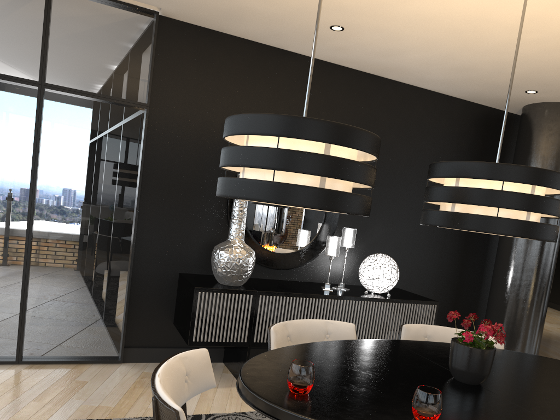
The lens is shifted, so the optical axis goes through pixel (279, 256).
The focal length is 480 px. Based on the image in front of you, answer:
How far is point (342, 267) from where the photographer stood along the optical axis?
4.60 meters

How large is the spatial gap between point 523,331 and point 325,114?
285 cm

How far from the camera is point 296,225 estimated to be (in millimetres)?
4336

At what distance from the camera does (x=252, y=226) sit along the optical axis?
4176 mm

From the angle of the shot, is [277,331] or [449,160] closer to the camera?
[277,331]

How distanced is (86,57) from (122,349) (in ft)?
7.29

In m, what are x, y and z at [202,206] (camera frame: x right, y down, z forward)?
(-0.64, -0.41, 4.00)

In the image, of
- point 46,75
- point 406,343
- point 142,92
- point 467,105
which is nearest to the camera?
point 406,343

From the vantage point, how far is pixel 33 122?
11.3 ft

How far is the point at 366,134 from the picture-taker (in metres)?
1.48

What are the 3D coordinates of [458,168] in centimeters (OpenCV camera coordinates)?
(69, -34, 185)

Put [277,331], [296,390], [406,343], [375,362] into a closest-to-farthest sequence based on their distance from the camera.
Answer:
1. [296,390]
2. [375,362]
3. [277,331]
4. [406,343]

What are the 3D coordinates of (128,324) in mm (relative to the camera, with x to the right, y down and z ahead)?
(-1228, 553, 3907)

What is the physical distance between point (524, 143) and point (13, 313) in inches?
188

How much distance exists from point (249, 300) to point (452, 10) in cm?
234

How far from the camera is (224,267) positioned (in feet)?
11.9

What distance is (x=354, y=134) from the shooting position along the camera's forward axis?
4.74 ft

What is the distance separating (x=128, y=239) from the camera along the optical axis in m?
3.81

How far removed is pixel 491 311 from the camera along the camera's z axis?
16.2ft

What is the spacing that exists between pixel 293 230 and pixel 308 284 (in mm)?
504

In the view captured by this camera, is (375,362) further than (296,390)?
Yes

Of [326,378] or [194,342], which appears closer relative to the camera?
[326,378]

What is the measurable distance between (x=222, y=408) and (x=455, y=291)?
119 inches
